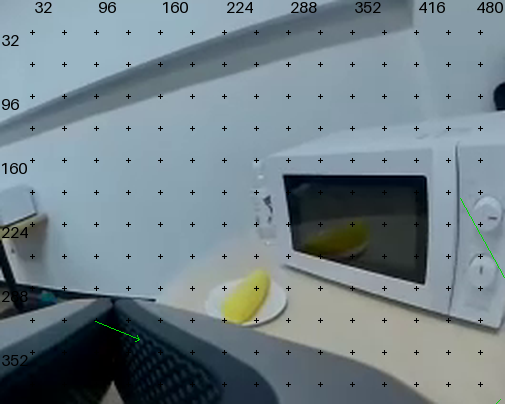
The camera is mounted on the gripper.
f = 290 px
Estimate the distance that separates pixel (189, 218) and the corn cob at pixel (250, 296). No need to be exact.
Around 1.1 m
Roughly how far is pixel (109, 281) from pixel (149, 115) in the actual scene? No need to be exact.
Around 1.2 m
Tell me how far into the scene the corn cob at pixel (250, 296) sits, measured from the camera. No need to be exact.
Around 0.5 m
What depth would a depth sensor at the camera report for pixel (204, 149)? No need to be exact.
Around 1.5 m
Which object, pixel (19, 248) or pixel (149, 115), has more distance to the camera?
Pixel (19, 248)
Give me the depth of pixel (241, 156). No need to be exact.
Around 1.5 m
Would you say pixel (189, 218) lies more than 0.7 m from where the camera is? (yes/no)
Yes
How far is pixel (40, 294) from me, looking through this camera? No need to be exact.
Around 1.9 m
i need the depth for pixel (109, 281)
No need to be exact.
Around 1.8 m
